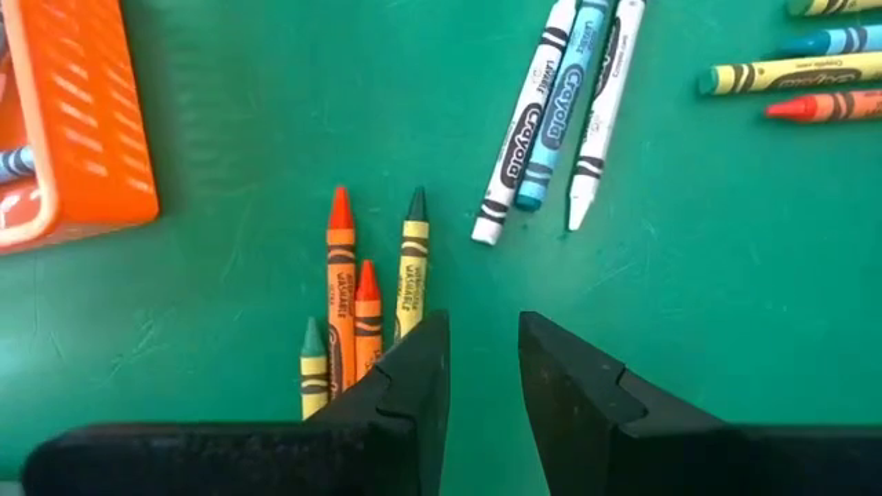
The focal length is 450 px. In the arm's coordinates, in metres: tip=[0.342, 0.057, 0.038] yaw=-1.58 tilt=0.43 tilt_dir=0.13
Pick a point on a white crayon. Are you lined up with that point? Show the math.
White crayon: at (510, 167)
Spot straight below the gripper: (483, 318)
Offset right in the picture ≈ 0.009 m
Offset up in the picture ≈ 0.049 m
Picture right, in the arm's axes = (cos(yaw), sin(yaw)) = (cos(-1.58), sin(-1.58)) = (-0.009, -1.000)
Picture up, in the arm's axes = (-sin(yaw), cos(yaw)) = (1.000, -0.009)
Move = offset right × picture right + offset up × picture up = 0.009 × (-0.009, -1.000) + 0.049 × (1.000, -0.009) = (0.049, -0.009) m
Target = tip + move = (0.342, 0.057) + (0.049, -0.009) = (0.391, 0.048) m
Distance to move = √(0.049² + (-0.009)²) = 0.050 m
Lined up (within 0.02 m)? 0.050 ≥ 0.02, so no
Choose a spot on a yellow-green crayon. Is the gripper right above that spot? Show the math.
Yellow-green crayon: at (819, 70)
Spot straight below the gripper: (483, 318)
Offset right in the picture ≈ 0.108 m
Offset up in the picture ≈ 0.079 m
Picture right, in the arm's axes = (cos(yaw), sin(yaw)) = (cos(-1.58), sin(-1.58)) = (-0.009, -1.000)
Picture up, in the arm's axes = (-sin(yaw), cos(yaw)) = (1.000, -0.009)
Move = offset right × picture right + offset up × picture up = 0.108 × (-0.009, -1.000) + 0.079 × (1.000, -0.009) = (0.078, -0.109) m
Target = tip + move = (0.342, 0.057) + (0.078, -0.109) = (0.420, -0.052) m
Distance to move = √(0.078² + (-0.109)²) = 0.134 m
Lined up (within 0.02 m)? 0.134 ≥ 0.02, so no
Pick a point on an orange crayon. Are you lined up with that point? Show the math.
Orange crayon: at (341, 226)
Spot straight below the gripper: (483, 318)
Offset right in the picture ≈ -0.046 m
Offset up in the picture ≈ 0.031 m
Picture right, in the arm's axes = (cos(yaw), sin(yaw)) = (cos(-1.58), sin(-1.58)) = (-0.009, -1.000)
Picture up, in the arm's axes = (-sin(yaw), cos(yaw)) = (1.000, -0.009)
Move = offset right × picture right + offset up × picture up = -0.046 × (-0.009, -1.000) + 0.031 × (1.000, -0.009) = (0.031, 0.046) m
Target = tip + move = (0.342, 0.057) + (0.031, 0.046) = (0.373, 0.103) m
Distance to move = √(0.031² + 0.046²) = 0.055 m
Lined up (within 0.02 m)? 0.055 ≥ 0.02, so no
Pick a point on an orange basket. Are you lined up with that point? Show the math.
Orange basket: at (69, 97)
Spot straight below the gripper: (483, 318)
Offset right in the picture ≈ -0.107 m
Offset up in the picture ≈ 0.060 m
Picture right, in the arm's axes = (cos(yaw), sin(yaw)) = (cos(-1.58), sin(-1.58)) = (-0.009, -1.000)
Picture up, in the arm's axes = (-sin(yaw), cos(yaw)) = (1.000, -0.009)
Move = offset right × picture right + offset up × picture up = -0.107 × (-0.009, -1.000) + 0.060 × (1.000, -0.009) = (0.061, 0.106) m
Target = tip + move = (0.342, 0.057) + (0.061, 0.106) = (0.403, 0.163) m
Distance to move = √(0.061² + 0.106²) = 0.122 m
Lined up (within 0.02 m)? 0.122 ≥ 0.02, so no
